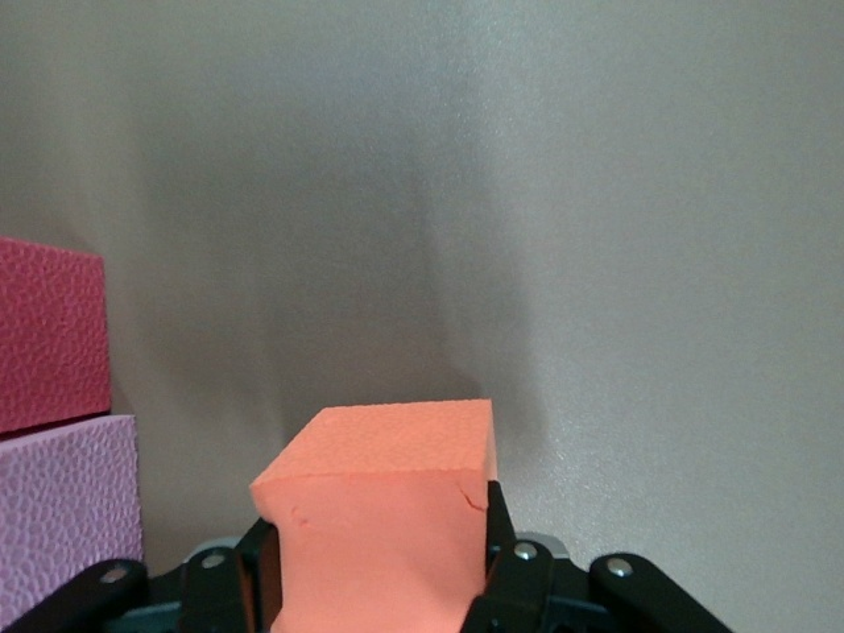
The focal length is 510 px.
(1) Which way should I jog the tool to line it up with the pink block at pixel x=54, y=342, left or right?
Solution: left
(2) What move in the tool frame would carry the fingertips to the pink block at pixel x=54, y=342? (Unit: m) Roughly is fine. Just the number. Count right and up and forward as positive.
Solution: (-0.11, 0.05, 0.01)
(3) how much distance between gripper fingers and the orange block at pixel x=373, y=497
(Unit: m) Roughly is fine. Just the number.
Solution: 0.05
